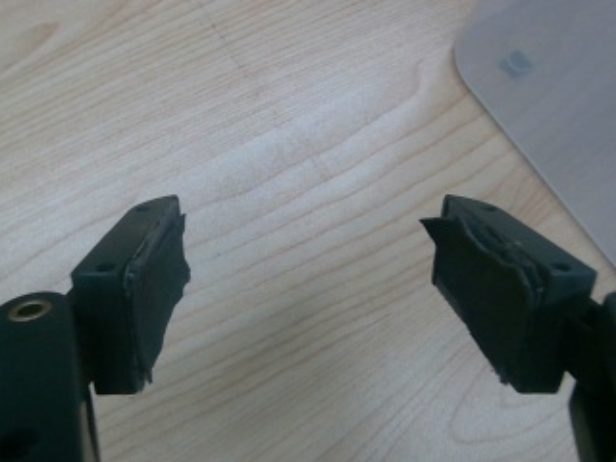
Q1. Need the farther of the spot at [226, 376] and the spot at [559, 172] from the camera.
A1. The spot at [559, 172]

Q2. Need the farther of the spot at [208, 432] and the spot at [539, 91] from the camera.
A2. The spot at [539, 91]

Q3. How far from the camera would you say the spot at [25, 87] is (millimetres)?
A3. 168 millimeters

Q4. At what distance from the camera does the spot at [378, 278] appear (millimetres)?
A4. 157 millimeters

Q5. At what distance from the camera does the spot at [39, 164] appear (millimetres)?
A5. 159 millimeters

